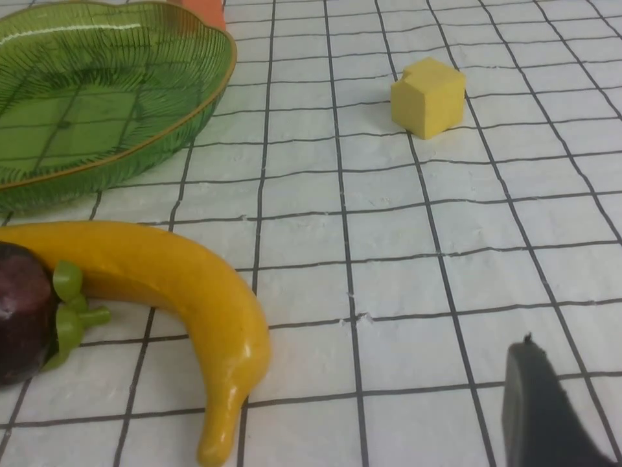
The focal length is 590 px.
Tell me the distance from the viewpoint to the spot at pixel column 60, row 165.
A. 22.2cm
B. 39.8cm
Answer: B.
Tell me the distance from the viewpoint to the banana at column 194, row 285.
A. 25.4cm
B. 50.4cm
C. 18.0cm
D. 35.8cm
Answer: A.
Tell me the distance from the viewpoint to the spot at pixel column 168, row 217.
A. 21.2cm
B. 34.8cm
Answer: B.
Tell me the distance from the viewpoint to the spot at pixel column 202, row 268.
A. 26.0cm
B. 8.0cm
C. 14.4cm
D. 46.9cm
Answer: A.
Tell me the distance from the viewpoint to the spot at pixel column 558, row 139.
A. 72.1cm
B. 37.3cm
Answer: B.
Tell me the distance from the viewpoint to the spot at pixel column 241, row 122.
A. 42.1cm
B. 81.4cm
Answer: A.
